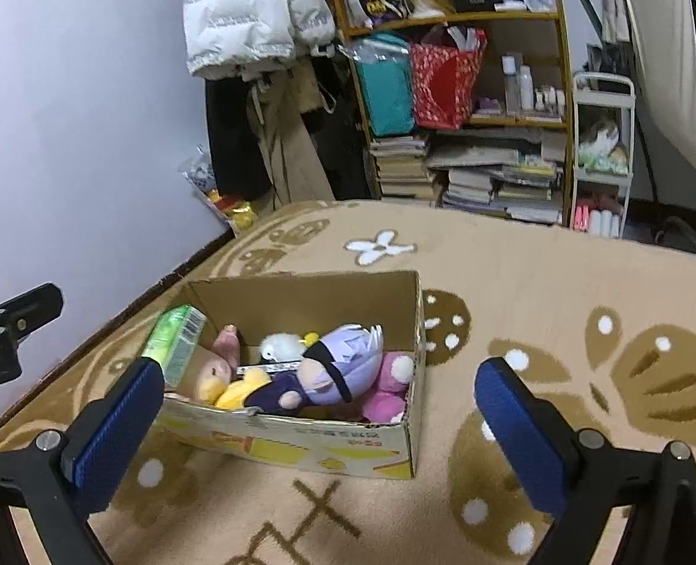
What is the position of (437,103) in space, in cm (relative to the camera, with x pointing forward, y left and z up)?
(95.8, -26.4, 50.4)

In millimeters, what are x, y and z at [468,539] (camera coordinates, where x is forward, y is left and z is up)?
(224, -95, -197)

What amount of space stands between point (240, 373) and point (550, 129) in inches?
42.83

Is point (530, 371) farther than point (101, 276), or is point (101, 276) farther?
point (101, 276)

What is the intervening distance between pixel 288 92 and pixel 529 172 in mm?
821

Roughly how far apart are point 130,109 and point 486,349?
1.28m

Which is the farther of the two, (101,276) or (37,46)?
(101,276)

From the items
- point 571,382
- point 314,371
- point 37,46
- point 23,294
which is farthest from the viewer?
point 37,46

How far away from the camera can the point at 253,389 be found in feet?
0.89

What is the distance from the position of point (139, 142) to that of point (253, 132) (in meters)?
0.42

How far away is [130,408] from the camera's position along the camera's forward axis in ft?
0.26

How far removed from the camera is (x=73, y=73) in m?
0.81

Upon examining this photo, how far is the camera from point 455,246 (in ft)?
1.69

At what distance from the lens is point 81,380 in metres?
0.43

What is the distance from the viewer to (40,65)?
0.70 metres

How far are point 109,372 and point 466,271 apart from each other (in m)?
0.51

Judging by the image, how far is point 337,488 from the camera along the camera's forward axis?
28.2 centimetres

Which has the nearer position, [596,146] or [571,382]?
[571,382]

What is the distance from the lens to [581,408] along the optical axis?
0.28 metres

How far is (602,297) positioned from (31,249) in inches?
54.61

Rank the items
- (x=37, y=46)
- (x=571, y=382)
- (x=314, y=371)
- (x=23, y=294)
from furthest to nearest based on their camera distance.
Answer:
(x=37, y=46) → (x=571, y=382) → (x=314, y=371) → (x=23, y=294)

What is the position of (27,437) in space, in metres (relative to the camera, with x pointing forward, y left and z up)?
(0.344, 0.442, -0.234)

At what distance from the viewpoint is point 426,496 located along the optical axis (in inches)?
10.32
